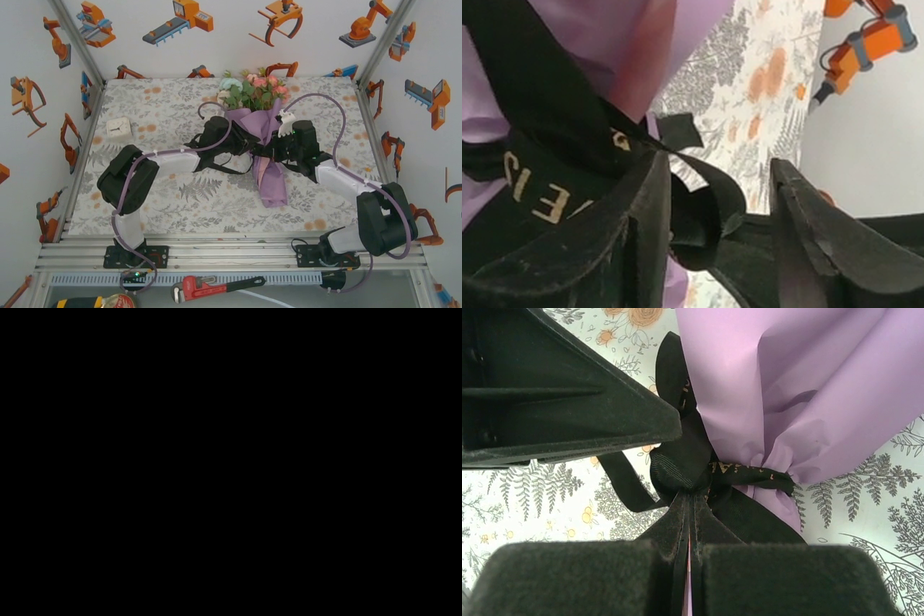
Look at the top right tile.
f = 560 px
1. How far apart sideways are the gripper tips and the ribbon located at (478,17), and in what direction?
Maybe 5.8 cm left.
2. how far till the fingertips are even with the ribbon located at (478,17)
About 1.7 cm.
